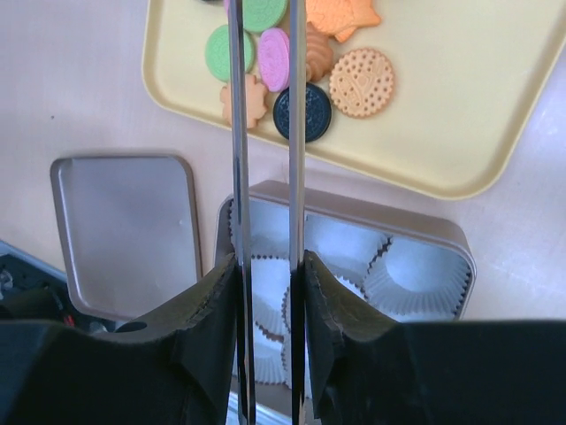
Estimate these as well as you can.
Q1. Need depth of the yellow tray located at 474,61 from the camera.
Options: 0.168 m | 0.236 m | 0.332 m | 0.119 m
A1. 0.236 m

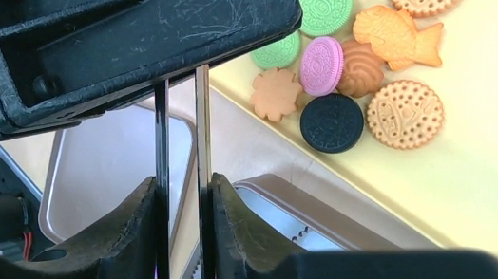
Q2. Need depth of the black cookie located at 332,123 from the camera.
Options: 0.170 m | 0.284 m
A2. 0.284 m

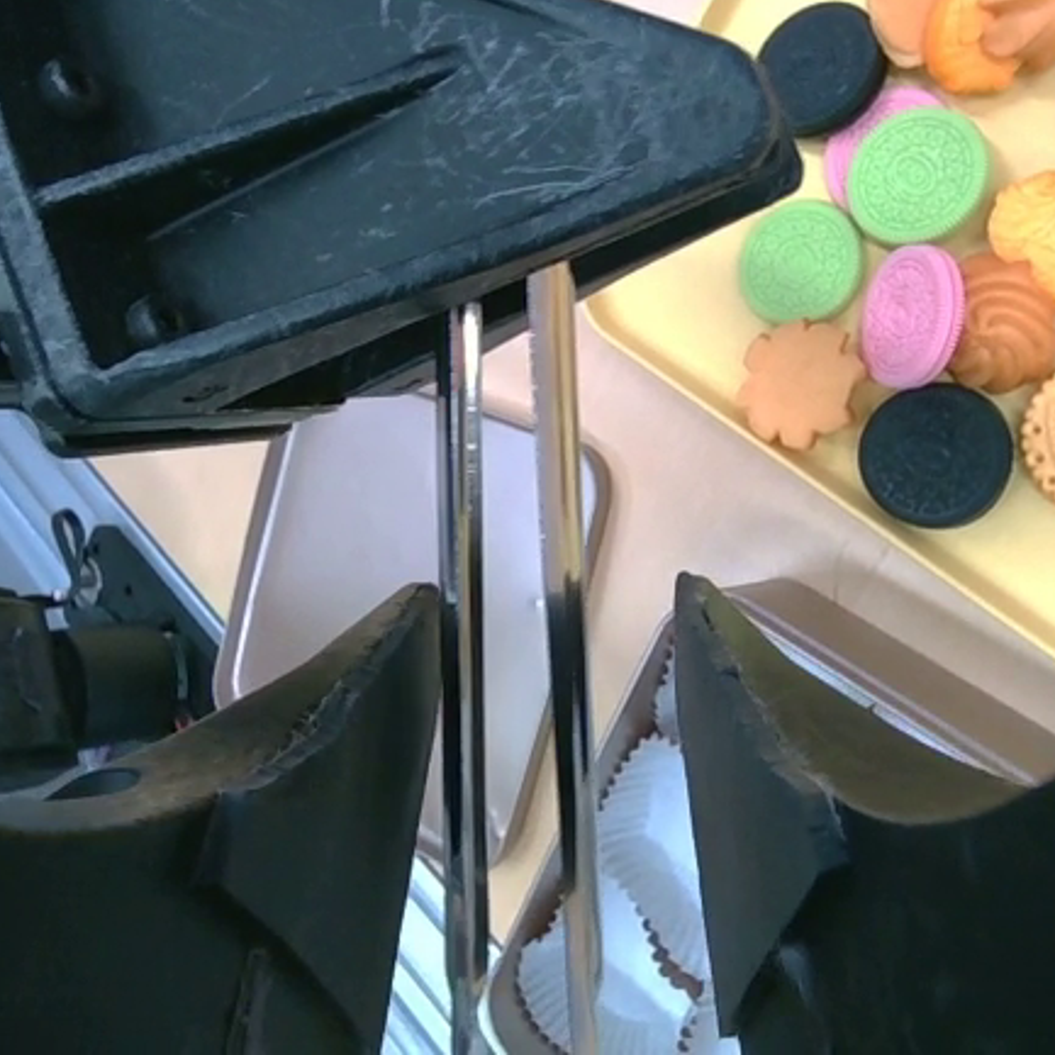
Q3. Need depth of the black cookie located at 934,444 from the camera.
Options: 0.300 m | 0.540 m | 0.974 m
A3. 0.300 m

